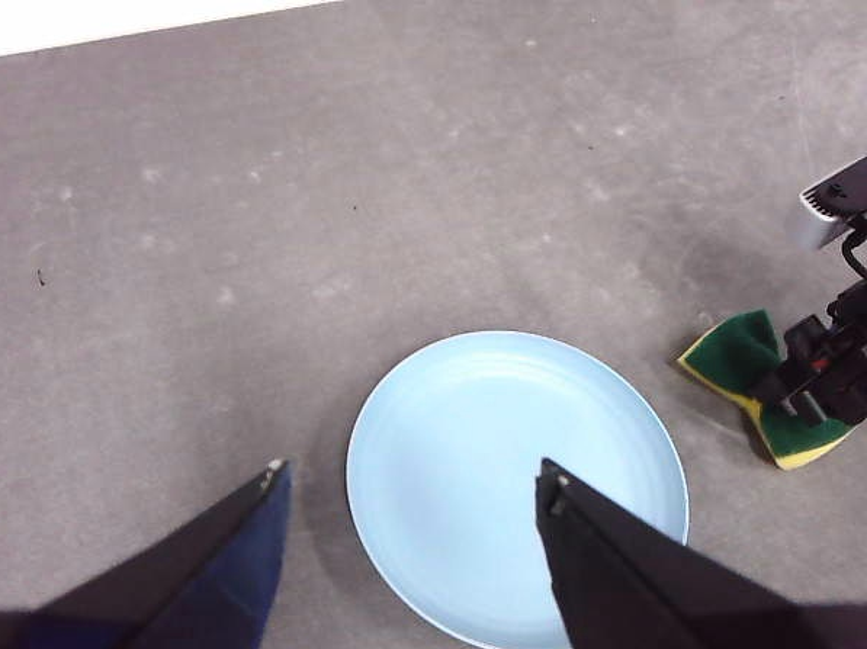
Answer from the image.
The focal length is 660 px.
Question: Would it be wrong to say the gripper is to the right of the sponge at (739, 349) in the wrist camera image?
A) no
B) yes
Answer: B

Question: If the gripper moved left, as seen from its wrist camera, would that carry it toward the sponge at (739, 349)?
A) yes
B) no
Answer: B

